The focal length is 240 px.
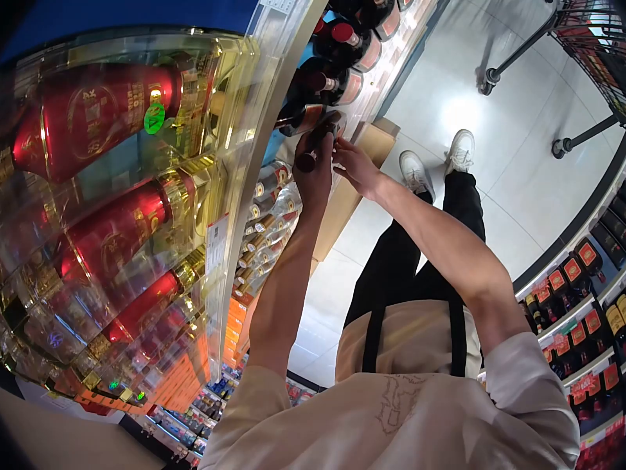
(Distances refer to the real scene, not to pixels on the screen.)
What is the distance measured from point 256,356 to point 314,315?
1.692 meters

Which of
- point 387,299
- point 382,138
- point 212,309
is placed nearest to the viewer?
point 212,309

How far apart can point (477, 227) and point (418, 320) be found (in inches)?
12.79

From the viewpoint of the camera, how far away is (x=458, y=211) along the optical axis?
2.060ft

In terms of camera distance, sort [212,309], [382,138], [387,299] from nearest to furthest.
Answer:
[212,309] → [387,299] → [382,138]

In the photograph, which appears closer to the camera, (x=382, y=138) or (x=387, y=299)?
(x=387, y=299)

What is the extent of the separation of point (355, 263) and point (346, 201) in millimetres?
711

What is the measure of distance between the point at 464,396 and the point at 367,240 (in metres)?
1.132

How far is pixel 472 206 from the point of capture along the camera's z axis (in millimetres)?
595

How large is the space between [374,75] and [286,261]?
0.492m

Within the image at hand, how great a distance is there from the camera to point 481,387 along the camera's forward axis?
198 mm

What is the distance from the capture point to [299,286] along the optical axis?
1.335ft

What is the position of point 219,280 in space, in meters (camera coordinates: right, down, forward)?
(-0.160, 0.078, 0.386)

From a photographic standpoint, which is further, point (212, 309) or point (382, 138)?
point (382, 138)

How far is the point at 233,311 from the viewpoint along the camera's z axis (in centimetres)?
77.7

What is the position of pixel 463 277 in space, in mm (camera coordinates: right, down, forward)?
(193, 55, 261)

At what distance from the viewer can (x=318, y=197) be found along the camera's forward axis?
426 millimetres

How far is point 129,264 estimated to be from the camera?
32.2 centimetres

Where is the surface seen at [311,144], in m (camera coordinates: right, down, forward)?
(-0.005, -0.173, 0.439)

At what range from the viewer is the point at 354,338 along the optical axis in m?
0.490

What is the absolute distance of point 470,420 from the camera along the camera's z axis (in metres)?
0.159

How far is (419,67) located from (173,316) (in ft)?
4.053
